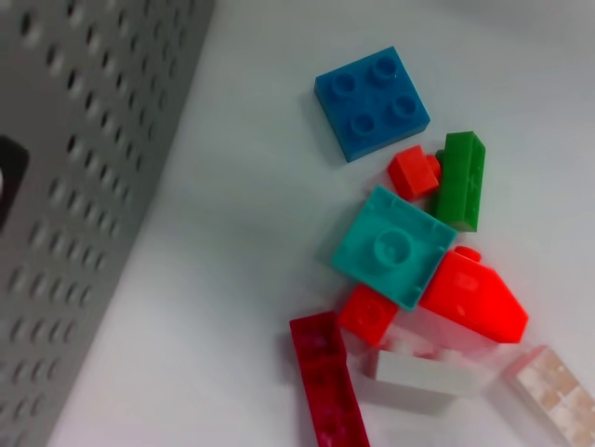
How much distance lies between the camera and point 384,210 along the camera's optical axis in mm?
192

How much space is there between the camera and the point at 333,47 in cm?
21.0

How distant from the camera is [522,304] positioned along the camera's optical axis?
0.195 meters

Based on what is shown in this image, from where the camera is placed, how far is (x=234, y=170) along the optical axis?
0.200 meters

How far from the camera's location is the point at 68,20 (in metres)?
0.104

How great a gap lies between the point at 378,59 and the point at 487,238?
0.073 metres

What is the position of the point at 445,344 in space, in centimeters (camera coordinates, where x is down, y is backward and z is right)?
(3.9, -19.2, 5.2)

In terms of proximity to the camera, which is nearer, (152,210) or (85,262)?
(85,262)

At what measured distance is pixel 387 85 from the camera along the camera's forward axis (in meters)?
0.198

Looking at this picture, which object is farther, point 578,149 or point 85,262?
point 578,149

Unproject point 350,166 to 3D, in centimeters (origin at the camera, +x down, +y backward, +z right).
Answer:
(-2.2, -20.2, 2.1)

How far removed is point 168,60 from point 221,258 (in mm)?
67

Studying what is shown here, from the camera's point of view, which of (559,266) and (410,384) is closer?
(410,384)

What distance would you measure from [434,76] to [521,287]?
0.267ft

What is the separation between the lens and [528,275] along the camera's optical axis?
0.197m

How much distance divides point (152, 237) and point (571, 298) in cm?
14.5

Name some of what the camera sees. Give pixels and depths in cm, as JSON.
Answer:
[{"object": "blue block", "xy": [371, 102], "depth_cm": 19.6}]

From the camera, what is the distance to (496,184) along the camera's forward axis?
7.97 inches
